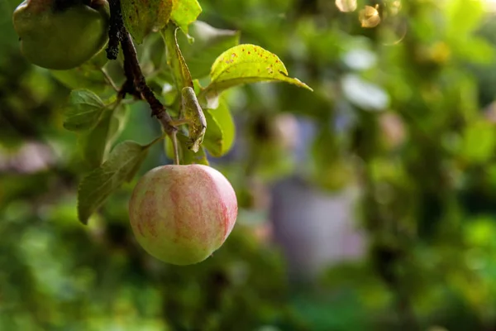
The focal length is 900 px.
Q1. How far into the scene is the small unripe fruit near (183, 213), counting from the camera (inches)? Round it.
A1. 20

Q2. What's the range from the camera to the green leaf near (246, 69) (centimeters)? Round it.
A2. 55

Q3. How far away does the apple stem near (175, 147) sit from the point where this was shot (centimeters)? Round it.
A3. 53

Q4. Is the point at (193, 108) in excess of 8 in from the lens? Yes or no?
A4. yes

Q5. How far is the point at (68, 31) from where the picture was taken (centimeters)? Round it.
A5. 53

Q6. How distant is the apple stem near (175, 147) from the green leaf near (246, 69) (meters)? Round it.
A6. 0.07

